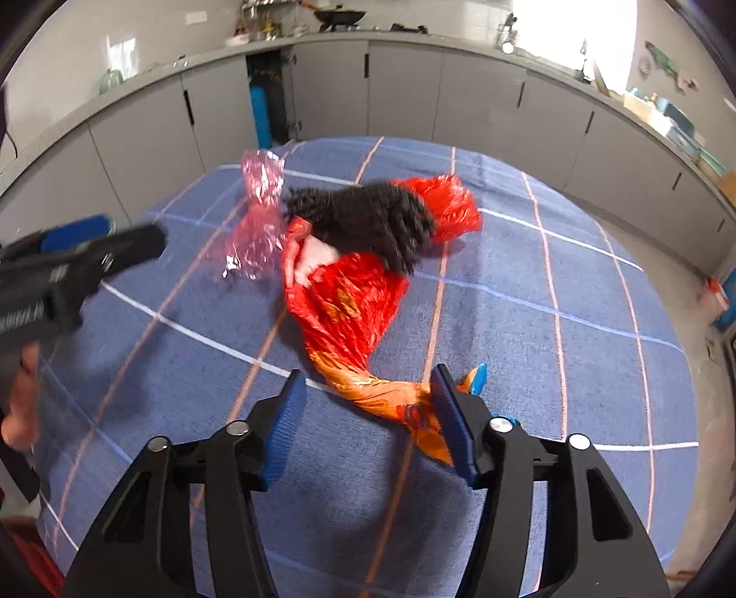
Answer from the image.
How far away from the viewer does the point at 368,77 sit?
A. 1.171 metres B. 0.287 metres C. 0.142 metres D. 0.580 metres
A
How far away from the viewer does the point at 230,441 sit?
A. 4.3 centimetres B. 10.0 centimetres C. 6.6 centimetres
C
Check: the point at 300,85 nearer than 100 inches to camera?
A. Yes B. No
A
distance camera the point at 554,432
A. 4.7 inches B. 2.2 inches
A
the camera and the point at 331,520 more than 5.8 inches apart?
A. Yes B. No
B
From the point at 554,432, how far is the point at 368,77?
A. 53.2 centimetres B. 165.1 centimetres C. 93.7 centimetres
B
